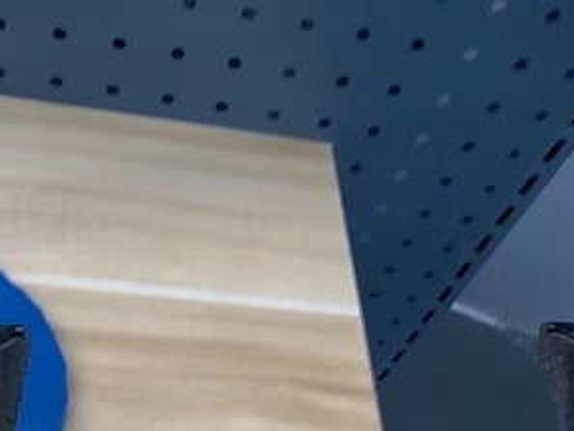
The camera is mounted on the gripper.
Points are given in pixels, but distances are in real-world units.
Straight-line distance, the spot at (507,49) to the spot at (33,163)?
Roughly 0.212 m.
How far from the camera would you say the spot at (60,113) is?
It's about 0.334 m away.
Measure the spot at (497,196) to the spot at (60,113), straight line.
That's roughly 0.246 m.
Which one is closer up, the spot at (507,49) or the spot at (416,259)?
The spot at (507,49), I think.
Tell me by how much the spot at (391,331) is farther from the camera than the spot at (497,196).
Depth difference is 0.123 m.
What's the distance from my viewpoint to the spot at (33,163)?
The depth is 0.307 m.
